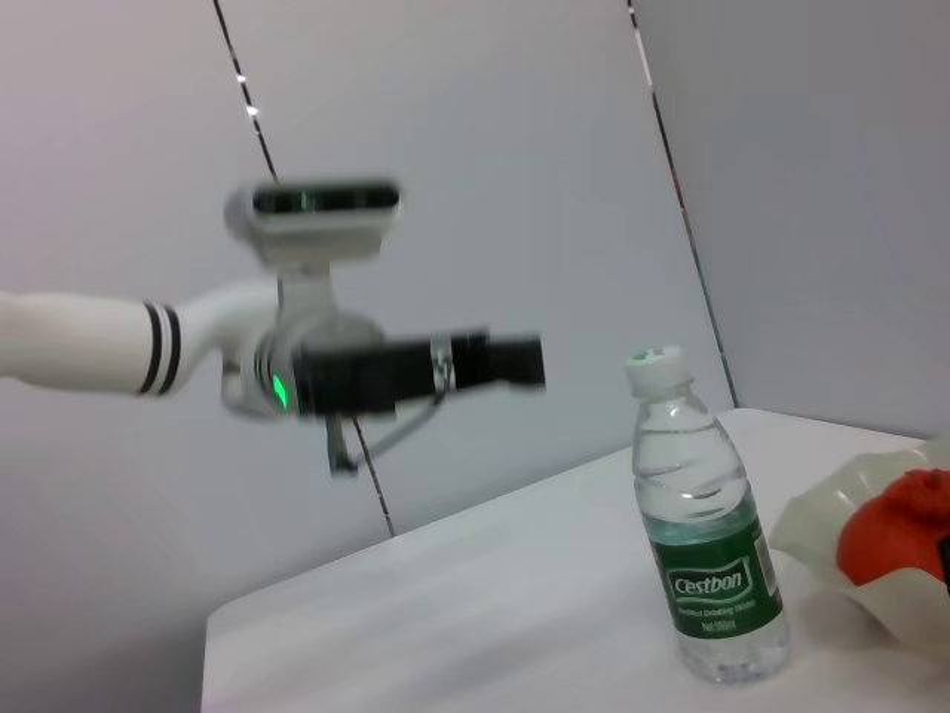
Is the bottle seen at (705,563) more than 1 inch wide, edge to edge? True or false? true
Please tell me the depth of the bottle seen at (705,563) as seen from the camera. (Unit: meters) 0.461 meters
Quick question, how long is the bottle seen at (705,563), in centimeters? 17.9 centimeters
